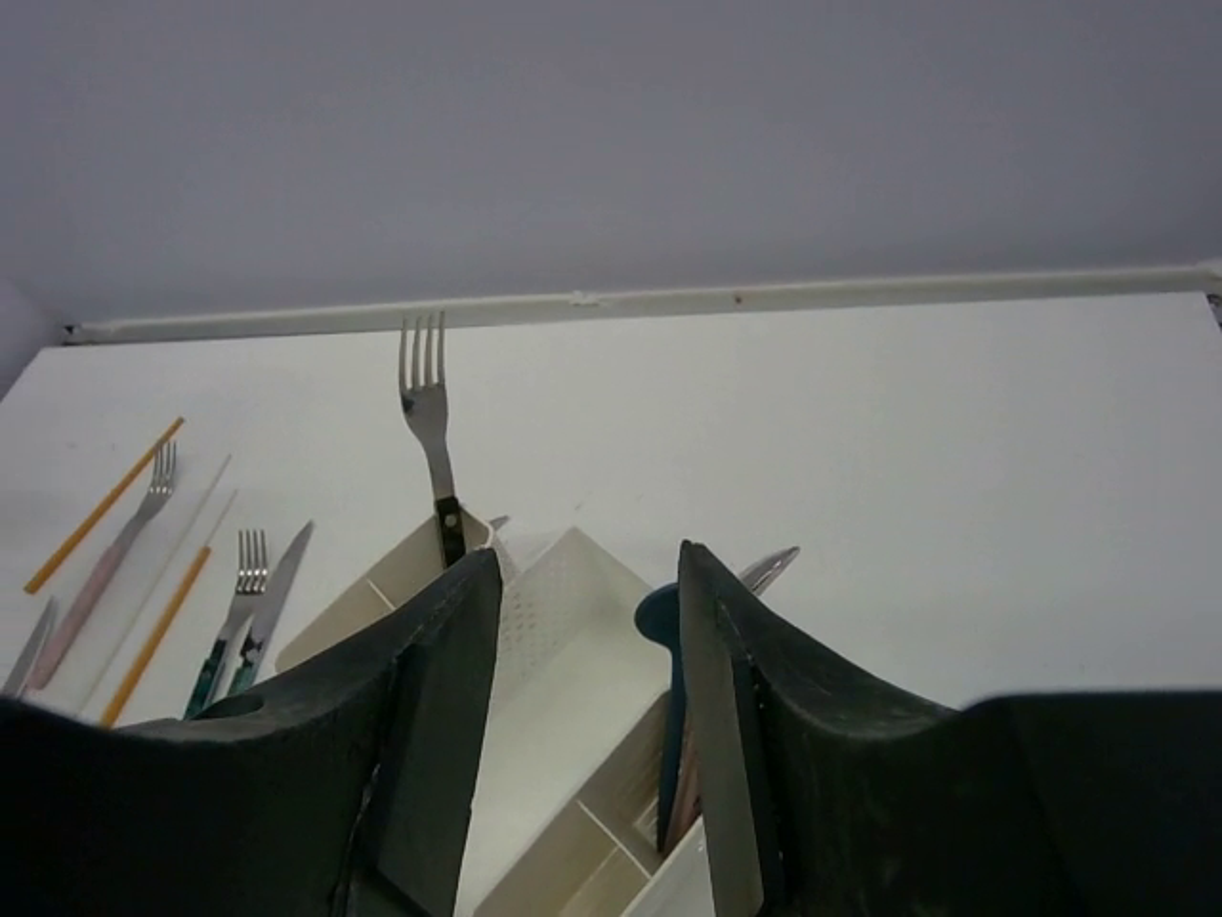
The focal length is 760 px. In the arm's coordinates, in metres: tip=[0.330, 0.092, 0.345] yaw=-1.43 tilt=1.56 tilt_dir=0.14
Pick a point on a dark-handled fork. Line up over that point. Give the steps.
Dark-handled fork: at (422, 396)
Going straight down, the gripper lands at: (735, 881)
Offset right in the picture ≈ -0.118 m
Offset up in the picture ≈ 0.186 m
Picture right, in the arm's axes = (cos(yaw), sin(yaw)) = (cos(-1.43), sin(-1.43)) = (0.140, -0.990)
Picture up, in the arm's axes = (-sin(yaw), cos(yaw)) = (0.990, 0.140)
Move = offset right × picture right + offset up × picture up = -0.118 × (0.140, -0.990) + 0.186 × (0.990, 0.140) = (0.168, 0.143) m
New position = tip + move = (0.330, 0.092) + (0.168, 0.143) = (0.498, 0.235) m
Length of the move = √(0.168² + 0.143²) = 0.221 m
Lined up already (within 0.02 m)? 0.221 ≥ 0.02, so no
